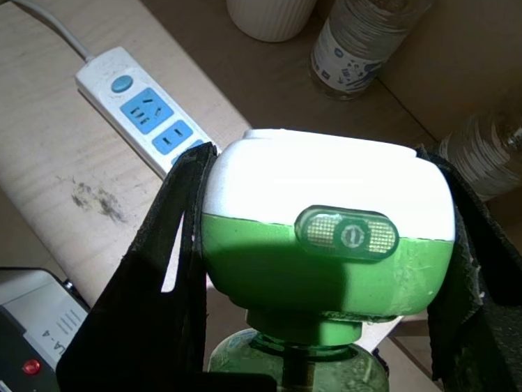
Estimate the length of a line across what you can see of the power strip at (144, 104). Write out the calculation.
True size: about 5.5 cm
Edge pixels: (117, 131), (162, 88)
Size in pixels = sqrt((162 - 117)^2 + (131 - 88)^2) = 62 px
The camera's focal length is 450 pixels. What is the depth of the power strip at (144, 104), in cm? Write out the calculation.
Depth = focal length * true size / size in pixels = 450 * 5.5 / 62 = 39.9 cm
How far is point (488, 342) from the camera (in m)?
0.067
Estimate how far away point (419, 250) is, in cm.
7.7
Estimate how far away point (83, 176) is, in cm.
38.9
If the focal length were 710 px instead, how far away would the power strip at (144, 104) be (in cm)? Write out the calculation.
Depth = focal length * true size / size in pixels = 710 * 5.5 / 62 = 63.0 cm
